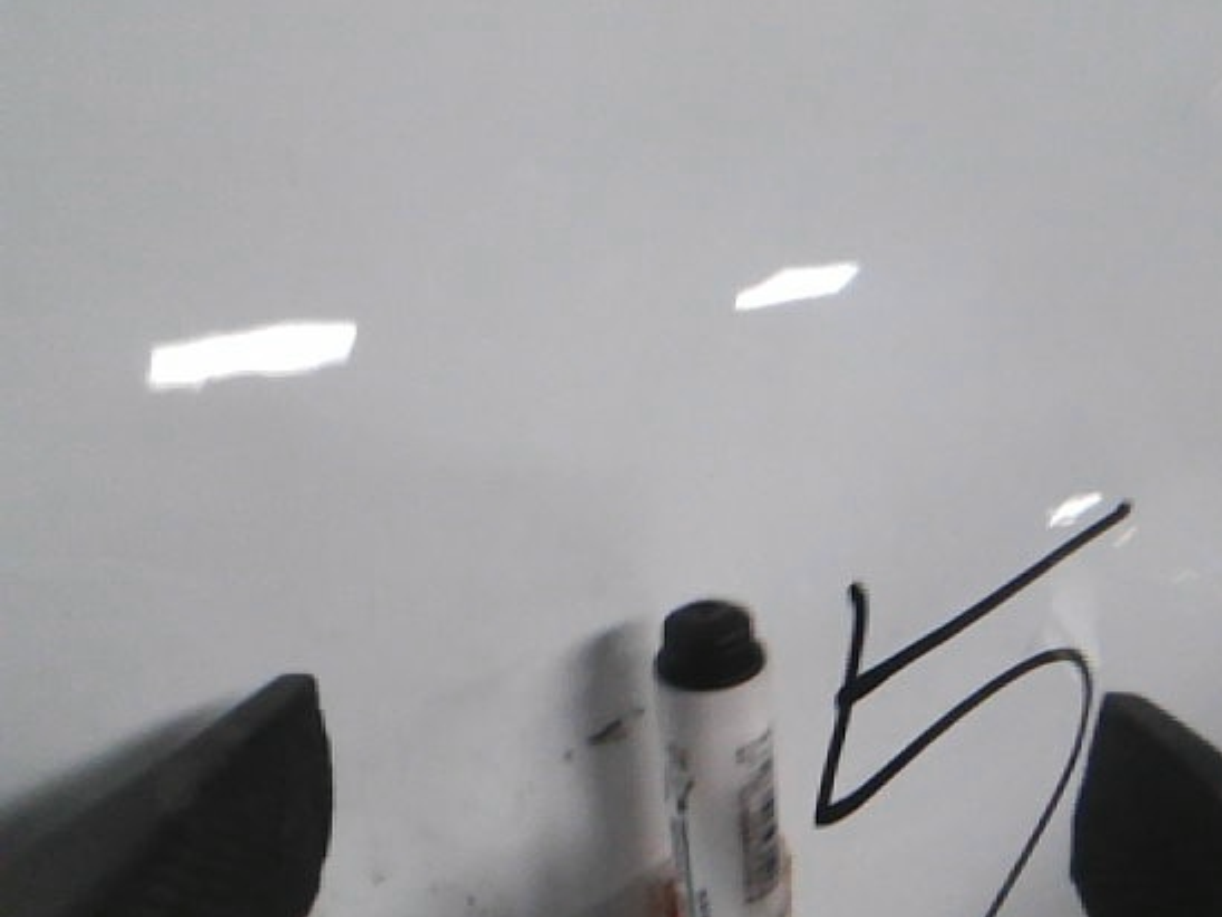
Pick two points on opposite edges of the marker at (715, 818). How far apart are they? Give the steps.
Actual span ≈ 1.6 cm
Edge pixels: (670, 823), (776, 812)
Span in the image = √((776 − 670)² + (823 − 812)²) = 107 px
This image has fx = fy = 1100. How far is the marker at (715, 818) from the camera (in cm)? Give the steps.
Depth = focal length × actual span ÷ span in the image = 1100 × 1.6 ÷ 107 = 16.4 cm
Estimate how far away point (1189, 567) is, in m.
0.283
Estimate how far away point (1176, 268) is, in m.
0.243
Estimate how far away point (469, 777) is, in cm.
16.1
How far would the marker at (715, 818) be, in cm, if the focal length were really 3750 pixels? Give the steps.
Depth = focal length × actual span ÷ span in the image = 3750 × 1.6 ÷ 107 = 56.1 cm
